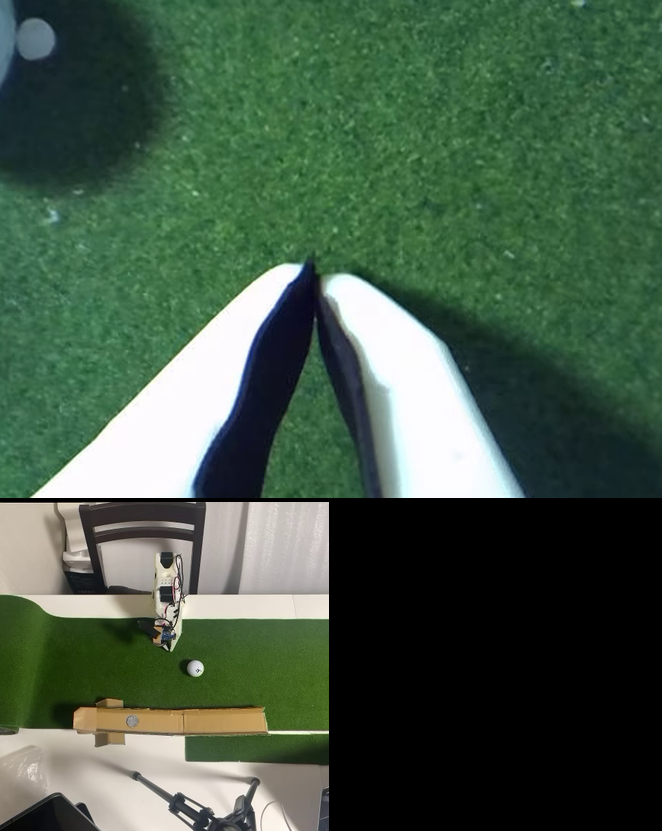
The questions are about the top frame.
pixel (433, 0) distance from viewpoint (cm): 11
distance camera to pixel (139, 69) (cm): 11
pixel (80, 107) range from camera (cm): 11
